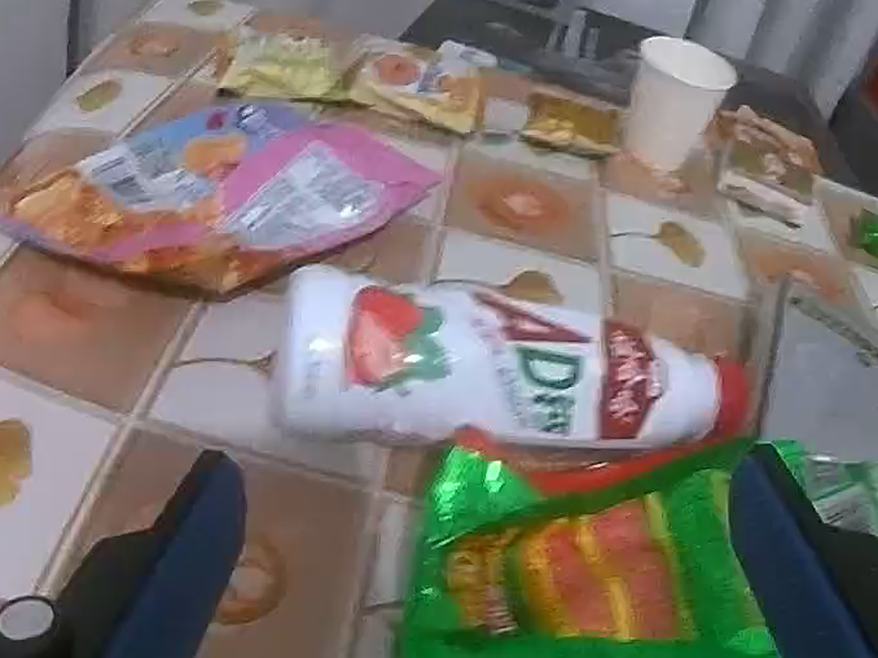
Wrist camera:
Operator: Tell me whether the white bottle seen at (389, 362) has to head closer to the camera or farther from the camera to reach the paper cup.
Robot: farther
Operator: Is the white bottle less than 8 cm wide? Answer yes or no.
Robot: yes
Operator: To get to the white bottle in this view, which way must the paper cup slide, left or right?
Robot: left
